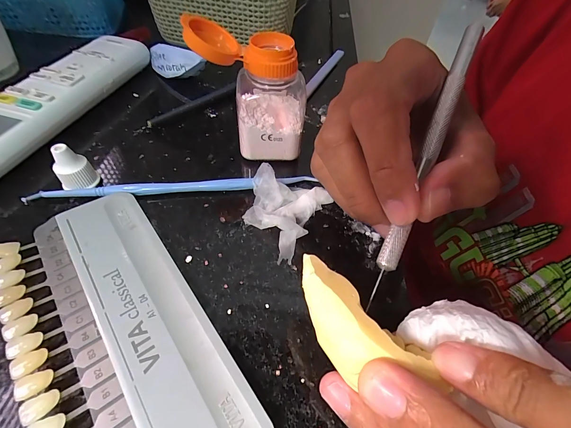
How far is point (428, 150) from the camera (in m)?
0.116
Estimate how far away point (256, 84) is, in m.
0.158
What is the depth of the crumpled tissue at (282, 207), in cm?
16.5
